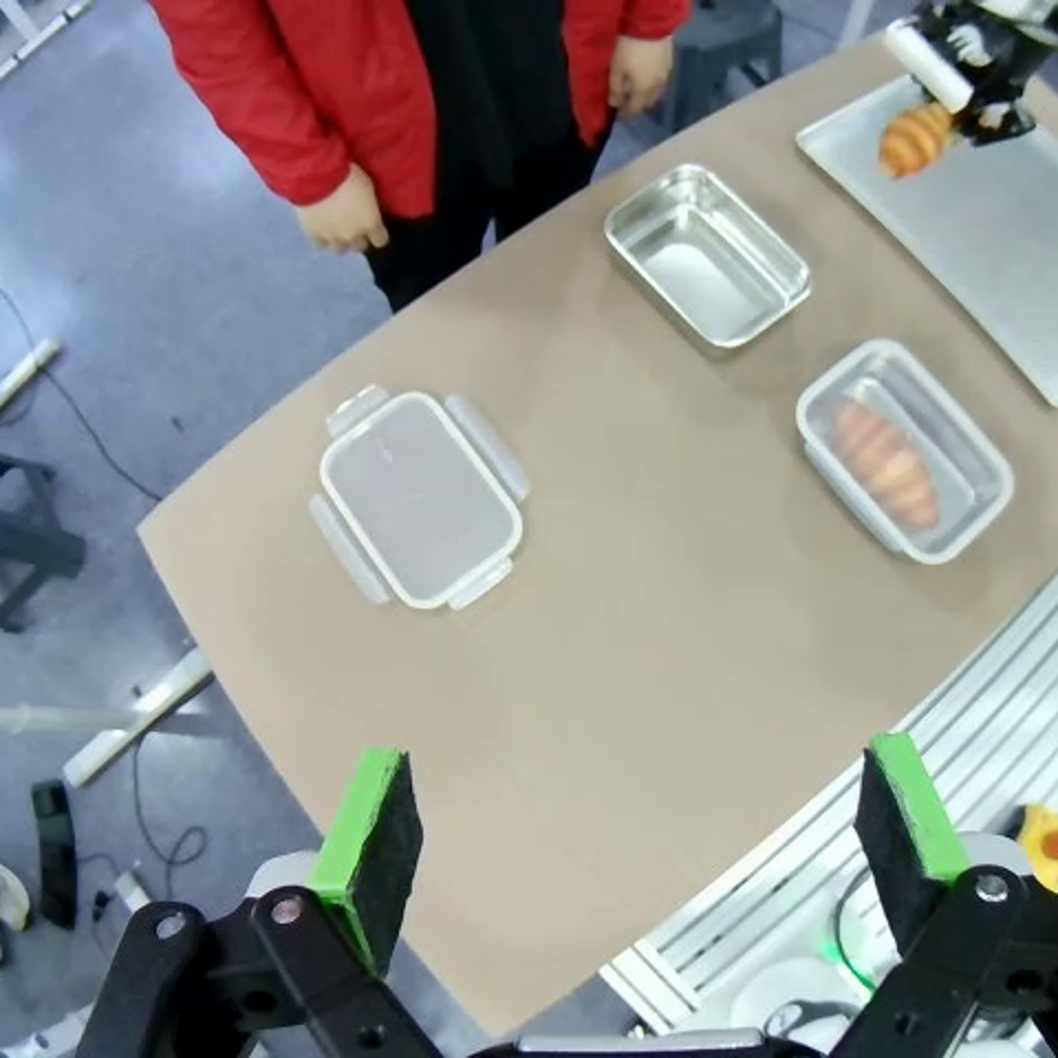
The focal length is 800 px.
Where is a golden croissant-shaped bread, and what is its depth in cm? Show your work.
Pixel: (876, 450)
Edges: (837, 409), (937, 518)
Apparent size = √((937 - 837)² + (518 - 409)²) = 148 px
Actual size ≈ 13.7 cm
Depth = focal length × actual size / apparent size = 800 × 13.7 / 148 = 74.1 cm
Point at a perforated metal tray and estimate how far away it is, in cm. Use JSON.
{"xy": [1023, 236], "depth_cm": 78.5}
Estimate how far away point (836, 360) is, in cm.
74.5
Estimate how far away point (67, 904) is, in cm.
134.8
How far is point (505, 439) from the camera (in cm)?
71.8
